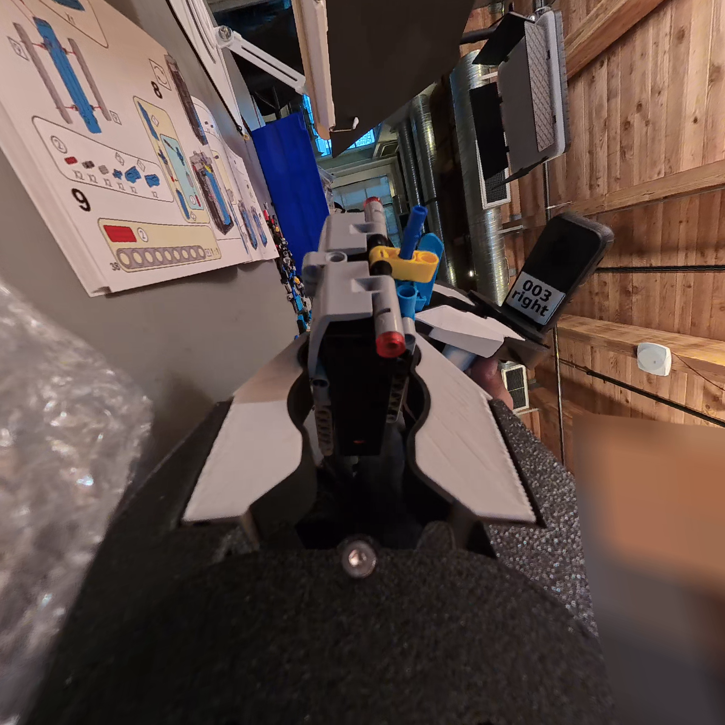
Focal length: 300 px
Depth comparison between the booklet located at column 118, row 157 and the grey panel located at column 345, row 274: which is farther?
booklet
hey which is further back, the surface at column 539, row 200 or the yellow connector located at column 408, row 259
surface at column 539, row 200
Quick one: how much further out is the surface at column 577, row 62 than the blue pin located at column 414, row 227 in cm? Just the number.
251.0
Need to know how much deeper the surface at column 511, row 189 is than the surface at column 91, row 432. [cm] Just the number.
391.3
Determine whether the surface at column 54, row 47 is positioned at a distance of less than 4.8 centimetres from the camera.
no
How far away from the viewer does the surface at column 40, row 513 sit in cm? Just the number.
5.3
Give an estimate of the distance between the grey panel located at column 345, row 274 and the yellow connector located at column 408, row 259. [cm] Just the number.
2.3
